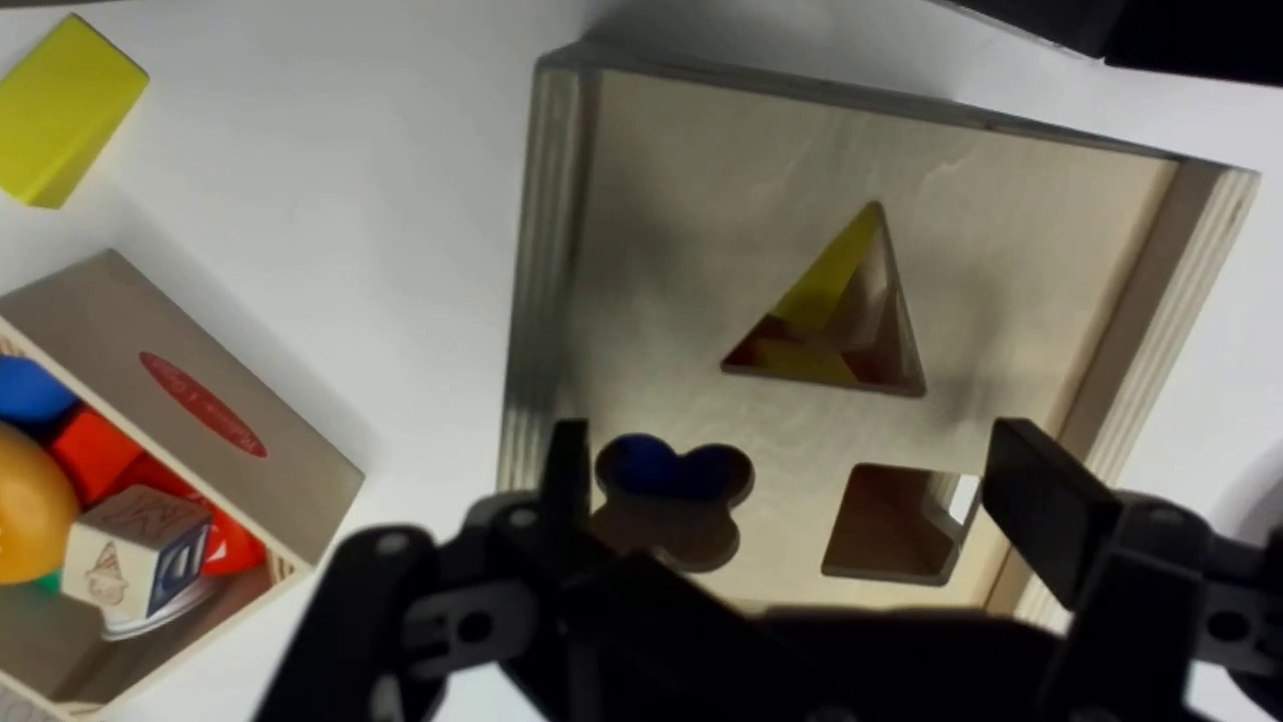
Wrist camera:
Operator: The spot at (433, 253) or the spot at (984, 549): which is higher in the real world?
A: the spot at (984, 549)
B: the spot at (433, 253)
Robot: A
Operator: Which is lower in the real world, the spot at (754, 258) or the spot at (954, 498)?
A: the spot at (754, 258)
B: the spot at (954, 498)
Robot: B
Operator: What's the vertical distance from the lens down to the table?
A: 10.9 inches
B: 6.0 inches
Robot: A
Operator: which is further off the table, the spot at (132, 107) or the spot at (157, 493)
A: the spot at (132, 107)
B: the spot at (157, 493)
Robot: B
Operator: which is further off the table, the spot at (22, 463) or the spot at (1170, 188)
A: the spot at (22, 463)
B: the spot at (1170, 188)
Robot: B
